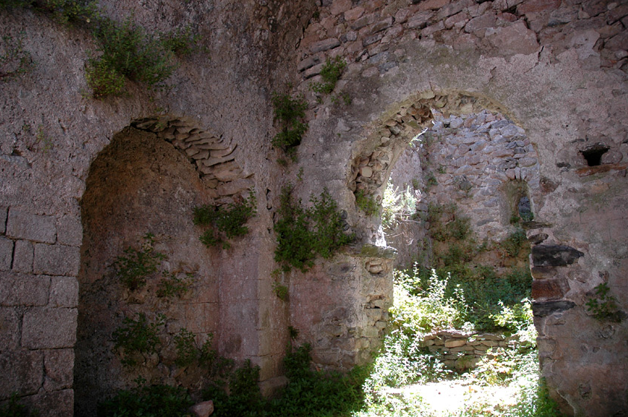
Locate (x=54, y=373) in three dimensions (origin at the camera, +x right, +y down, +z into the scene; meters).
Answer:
(-1.72, 1.09, 3.16)

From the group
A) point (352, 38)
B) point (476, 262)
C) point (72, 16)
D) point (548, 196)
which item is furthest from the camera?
point (476, 262)

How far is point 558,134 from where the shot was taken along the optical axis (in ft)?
14.1

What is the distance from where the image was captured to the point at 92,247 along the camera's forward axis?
4357mm

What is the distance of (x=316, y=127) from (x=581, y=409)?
381 cm

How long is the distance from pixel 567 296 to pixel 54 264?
4039 mm

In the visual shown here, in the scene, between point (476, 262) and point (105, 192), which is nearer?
point (105, 192)

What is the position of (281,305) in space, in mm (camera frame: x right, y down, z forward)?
(-357, 1080, 5321)

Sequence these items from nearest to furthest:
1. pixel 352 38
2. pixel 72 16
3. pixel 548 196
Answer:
pixel 72 16, pixel 548 196, pixel 352 38

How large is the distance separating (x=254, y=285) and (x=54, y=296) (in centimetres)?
213

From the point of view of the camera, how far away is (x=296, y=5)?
229 inches

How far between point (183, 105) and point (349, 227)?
2.17 meters

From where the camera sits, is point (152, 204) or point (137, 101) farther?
point (152, 204)

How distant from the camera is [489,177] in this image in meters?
9.58

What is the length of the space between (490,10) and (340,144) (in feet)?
6.73

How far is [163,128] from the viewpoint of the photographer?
4.74 metres

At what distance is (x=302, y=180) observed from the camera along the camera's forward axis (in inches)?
221

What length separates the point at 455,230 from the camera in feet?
31.5

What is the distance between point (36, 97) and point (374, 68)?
11.3ft

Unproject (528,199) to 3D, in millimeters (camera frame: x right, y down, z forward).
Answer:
(4426, -185, 9872)

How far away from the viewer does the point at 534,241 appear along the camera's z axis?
14.1ft

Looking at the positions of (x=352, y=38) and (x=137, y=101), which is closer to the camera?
(x=137, y=101)

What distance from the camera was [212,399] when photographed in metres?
4.78
